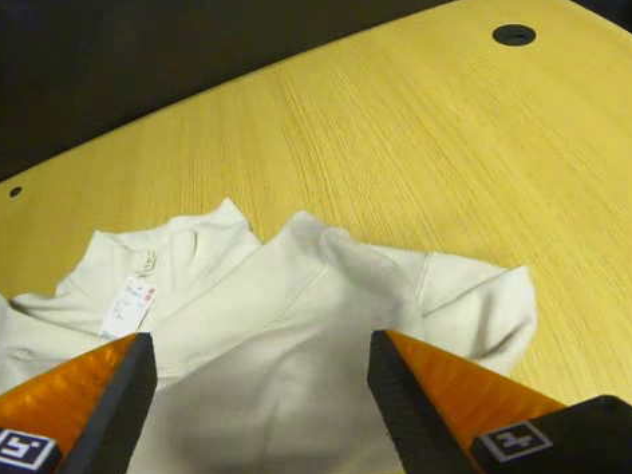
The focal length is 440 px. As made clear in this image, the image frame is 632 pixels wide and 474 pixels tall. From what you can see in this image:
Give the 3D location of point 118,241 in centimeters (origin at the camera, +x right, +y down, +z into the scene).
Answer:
(-20.5, 1.2, 41.8)

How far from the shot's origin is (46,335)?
35.8cm

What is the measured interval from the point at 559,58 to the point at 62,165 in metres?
0.699

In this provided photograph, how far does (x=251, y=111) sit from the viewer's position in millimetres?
504

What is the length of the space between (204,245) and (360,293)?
0.495 feet

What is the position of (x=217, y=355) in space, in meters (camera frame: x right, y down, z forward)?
(-0.070, 0.105, 0.311)

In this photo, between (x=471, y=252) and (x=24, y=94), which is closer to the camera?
(x=471, y=252)

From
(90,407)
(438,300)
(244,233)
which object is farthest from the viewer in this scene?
(244,233)

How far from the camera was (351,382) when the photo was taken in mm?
259

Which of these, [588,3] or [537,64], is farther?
[588,3]

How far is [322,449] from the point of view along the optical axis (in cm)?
23.5

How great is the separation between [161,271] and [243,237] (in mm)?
87

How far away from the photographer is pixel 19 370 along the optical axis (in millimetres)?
337

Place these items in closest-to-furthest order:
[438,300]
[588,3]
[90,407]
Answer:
[90,407] → [438,300] → [588,3]

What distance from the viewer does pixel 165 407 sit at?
27.8 centimetres

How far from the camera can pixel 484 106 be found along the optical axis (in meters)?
0.396

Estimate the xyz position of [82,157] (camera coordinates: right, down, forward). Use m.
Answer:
(-0.341, -0.123, 0.553)

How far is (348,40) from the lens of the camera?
1.785 feet

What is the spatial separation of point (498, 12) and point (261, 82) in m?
0.362

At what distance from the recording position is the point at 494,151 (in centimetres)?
36.0

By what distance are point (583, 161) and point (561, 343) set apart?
0.182m

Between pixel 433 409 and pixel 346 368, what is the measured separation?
6.71 inches
